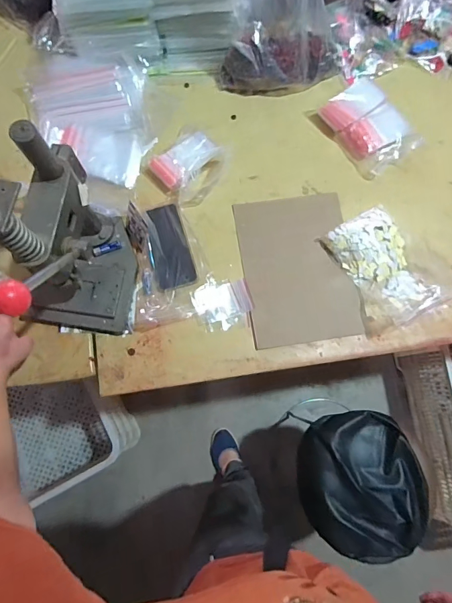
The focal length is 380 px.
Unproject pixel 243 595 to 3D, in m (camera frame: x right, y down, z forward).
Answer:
(0.014, 0.231, 0.299)

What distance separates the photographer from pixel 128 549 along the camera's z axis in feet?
4.158

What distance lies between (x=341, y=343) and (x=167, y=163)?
1.507ft

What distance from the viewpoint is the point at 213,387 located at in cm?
135.8

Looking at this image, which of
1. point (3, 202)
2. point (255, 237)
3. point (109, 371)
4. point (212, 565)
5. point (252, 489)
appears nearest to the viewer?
point (3, 202)

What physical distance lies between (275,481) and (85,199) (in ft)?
3.730

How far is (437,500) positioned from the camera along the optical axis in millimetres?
1220

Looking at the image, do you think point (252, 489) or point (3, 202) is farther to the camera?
point (252, 489)

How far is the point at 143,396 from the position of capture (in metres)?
1.349

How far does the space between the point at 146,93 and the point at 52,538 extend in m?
1.294

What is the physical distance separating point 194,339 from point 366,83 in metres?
0.632

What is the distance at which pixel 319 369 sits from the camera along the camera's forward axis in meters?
1.414

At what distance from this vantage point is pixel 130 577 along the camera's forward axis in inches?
48.99

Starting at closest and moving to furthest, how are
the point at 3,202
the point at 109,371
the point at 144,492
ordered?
the point at 3,202
the point at 109,371
the point at 144,492

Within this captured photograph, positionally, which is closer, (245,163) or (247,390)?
(245,163)

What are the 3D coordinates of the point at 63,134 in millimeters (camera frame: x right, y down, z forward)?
(-316, -325, 735)

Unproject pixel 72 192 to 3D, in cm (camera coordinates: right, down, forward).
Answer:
(-21.2, -15.1, 52.4)

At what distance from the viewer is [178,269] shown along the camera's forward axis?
26.68 inches

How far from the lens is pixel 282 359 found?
657mm

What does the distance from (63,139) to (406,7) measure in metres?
0.753

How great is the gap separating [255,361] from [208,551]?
31.7cm

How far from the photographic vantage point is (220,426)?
4.414 ft

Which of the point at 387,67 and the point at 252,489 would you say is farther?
the point at 252,489
